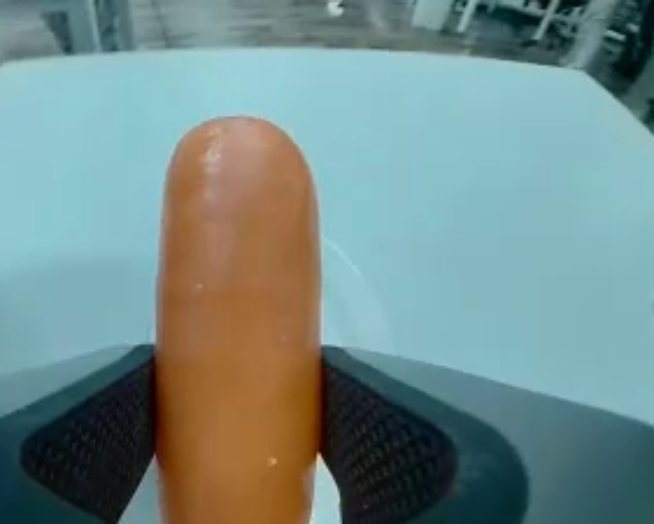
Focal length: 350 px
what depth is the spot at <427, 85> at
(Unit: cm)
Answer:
40.2
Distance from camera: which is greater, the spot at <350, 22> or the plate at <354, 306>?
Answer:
spot at <350, 22>
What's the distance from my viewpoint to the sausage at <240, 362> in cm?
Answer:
9.1
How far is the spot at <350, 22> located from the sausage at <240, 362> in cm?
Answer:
271.6
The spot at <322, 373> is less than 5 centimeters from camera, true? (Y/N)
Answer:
N.
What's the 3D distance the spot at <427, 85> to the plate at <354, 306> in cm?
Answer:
31.9
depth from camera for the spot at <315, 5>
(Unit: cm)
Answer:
226.3
